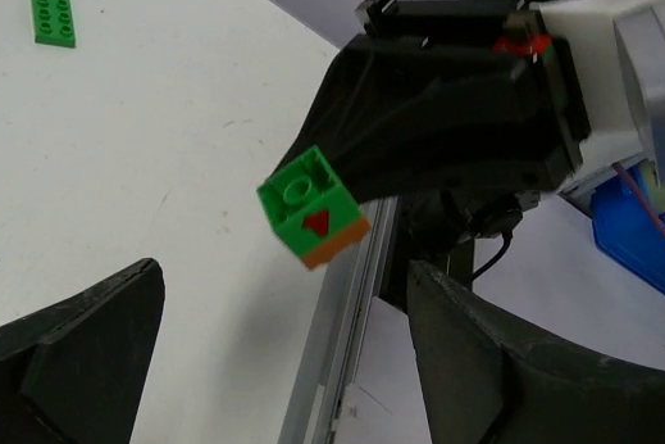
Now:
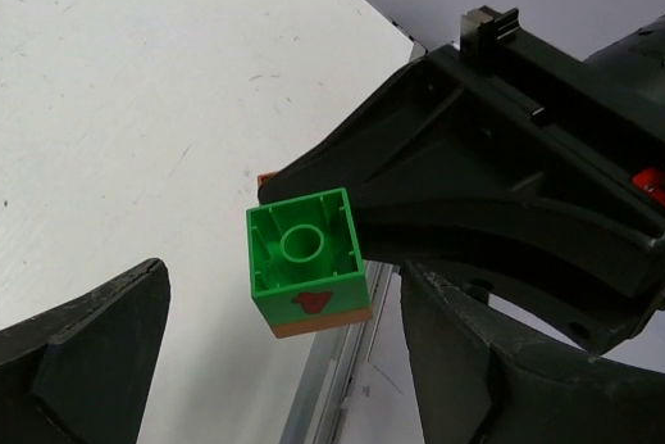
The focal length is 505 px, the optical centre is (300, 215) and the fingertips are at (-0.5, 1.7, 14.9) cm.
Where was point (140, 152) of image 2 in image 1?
[121, 202]
